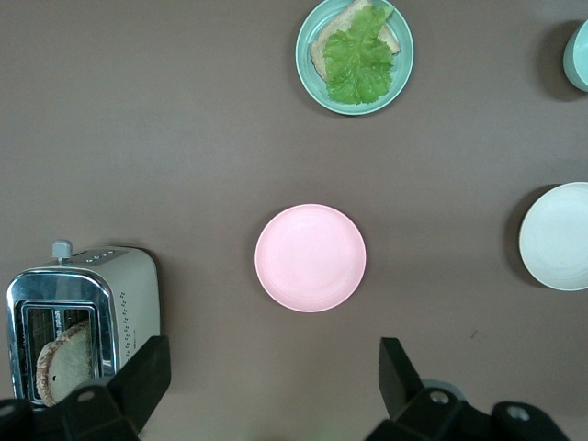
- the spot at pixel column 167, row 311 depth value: 68.0 centimeters
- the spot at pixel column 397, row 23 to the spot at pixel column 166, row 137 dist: 44.0 centimeters
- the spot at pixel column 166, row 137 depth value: 63.2 centimeters
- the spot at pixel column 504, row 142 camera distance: 63.5 centimeters
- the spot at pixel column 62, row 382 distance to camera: 47.1 centimeters
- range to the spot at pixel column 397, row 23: 58.8 centimeters
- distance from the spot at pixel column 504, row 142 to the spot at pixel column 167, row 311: 69.8 centimeters
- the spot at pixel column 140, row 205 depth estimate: 64.9 centimeters
